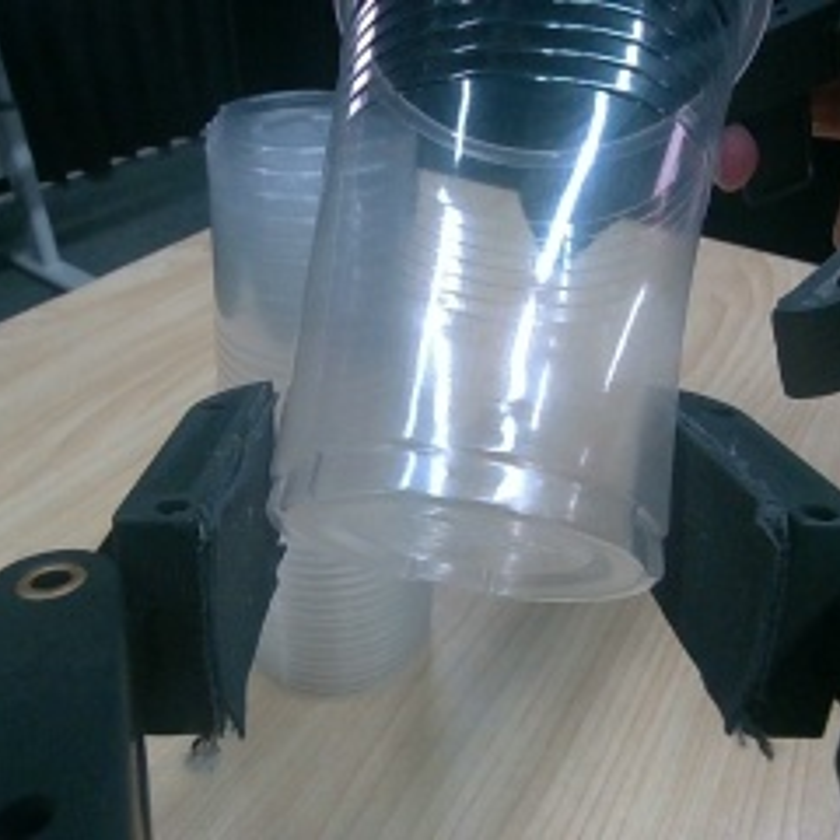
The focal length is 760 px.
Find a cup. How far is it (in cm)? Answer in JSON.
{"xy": [474, 467], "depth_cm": 7.6}
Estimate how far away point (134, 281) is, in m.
0.514
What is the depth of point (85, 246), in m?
1.938
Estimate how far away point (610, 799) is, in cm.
23.4
